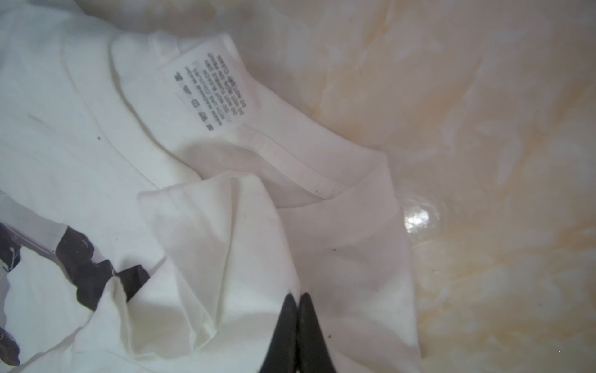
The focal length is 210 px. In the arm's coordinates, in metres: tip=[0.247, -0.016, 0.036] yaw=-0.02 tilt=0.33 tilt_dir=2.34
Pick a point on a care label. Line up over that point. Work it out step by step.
Care label: at (209, 94)
Spot straight below the gripper: (304, 268)
Gap right in the image ~ -0.035 m
Gap up in the image ~ 0.084 m
Image right, in the arm's axes = (cos(yaw), sin(yaw)) = (cos(-0.02), sin(-0.02)) = (1.000, -0.020)
Image up, in the arm's axes = (-sin(yaw), cos(yaw)) = (0.020, 1.000)
Move = gap right * image right + gap up * image up = -0.035 * (1.000, -0.020) + 0.084 * (0.020, 1.000) = (-0.033, 0.085) m
Goal = tip + move = (0.247, -0.016) + (-0.033, 0.085) = (0.214, 0.069) m
Length of the move = sqrt((-0.033)**2 + 0.085**2) = 0.091 m
Lined up before the move (within 0.02 m)? 0.091 >= 0.02, so no
